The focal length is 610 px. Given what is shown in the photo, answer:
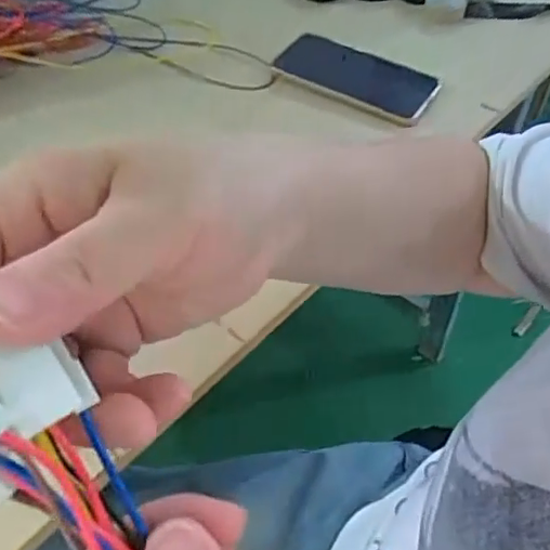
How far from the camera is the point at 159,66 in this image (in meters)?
0.614

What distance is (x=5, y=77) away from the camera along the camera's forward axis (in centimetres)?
58.6

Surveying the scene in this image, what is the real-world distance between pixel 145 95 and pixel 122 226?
46.8 centimetres

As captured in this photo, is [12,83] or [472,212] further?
[12,83]

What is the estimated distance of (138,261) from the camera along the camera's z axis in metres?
0.157

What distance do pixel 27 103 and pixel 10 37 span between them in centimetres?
7.3

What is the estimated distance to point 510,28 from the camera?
0.669 m

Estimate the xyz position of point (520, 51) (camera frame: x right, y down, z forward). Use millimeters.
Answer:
(260, -237, 625)

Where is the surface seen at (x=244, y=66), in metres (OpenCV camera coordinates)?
(-0.031, -0.214, 0.620)

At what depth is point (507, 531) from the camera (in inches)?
8.52

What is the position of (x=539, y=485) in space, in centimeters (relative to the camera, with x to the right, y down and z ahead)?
(9.5, 7.5, 21.7)

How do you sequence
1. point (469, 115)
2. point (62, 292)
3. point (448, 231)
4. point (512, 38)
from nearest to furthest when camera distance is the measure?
point (62, 292) < point (448, 231) < point (469, 115) < point (512, 38)

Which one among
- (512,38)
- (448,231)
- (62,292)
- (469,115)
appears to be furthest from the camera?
(512,38)

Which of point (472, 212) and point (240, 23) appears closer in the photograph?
point (472, 212)

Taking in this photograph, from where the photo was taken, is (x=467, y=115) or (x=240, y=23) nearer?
(x=467, y=115)

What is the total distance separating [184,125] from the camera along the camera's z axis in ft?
1.946

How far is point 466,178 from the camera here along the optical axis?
316 mm

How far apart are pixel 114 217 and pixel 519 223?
217mm

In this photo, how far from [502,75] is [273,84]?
23.5 centimetres

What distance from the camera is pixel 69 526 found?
0.475 feet

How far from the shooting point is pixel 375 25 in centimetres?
68.3

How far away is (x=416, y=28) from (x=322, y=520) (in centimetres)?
52.8

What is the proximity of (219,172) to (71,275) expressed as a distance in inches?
2.19
